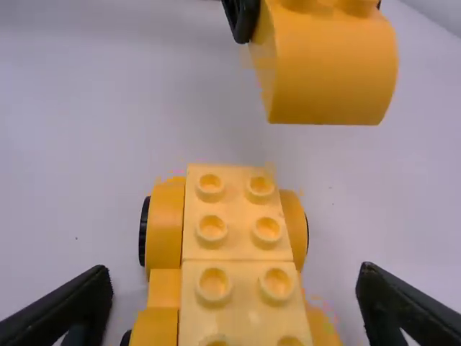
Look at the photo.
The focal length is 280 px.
Could you estimate how far the black wheel at (x=142, y=223) is from the fingertips of the gripper? Answer in inches.
Answer: Around 1.4 inches, I'd say.
Give the distance from the end effector fingertips to the block at (x=235, y=303). Answer in inches.
Answer: roughly 0.9 inches
